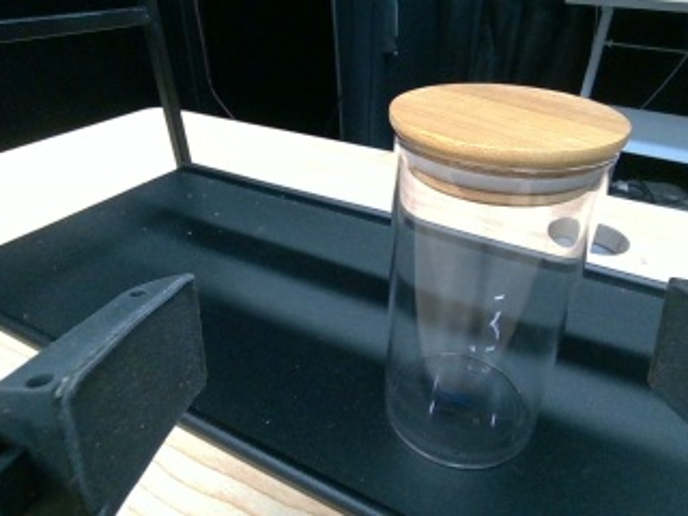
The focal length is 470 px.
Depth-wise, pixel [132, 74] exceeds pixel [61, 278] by 1.150m.
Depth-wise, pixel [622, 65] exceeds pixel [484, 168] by 1.501m.
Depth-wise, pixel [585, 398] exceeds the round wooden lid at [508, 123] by 0.077m.
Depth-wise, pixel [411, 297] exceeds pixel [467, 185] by 0.033m.
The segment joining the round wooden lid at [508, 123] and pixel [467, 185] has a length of 0.023m.
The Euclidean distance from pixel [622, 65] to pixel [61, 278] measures 1.912m.
